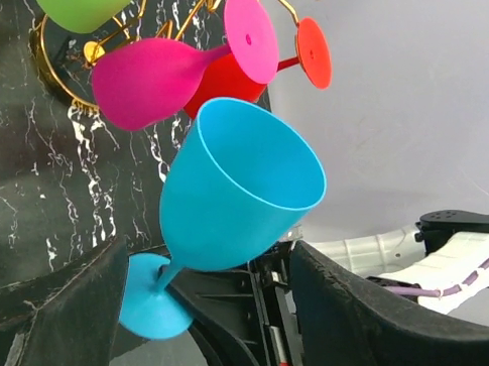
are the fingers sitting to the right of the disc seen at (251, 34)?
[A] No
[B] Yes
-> A
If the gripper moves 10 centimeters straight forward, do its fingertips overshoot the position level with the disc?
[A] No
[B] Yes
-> A
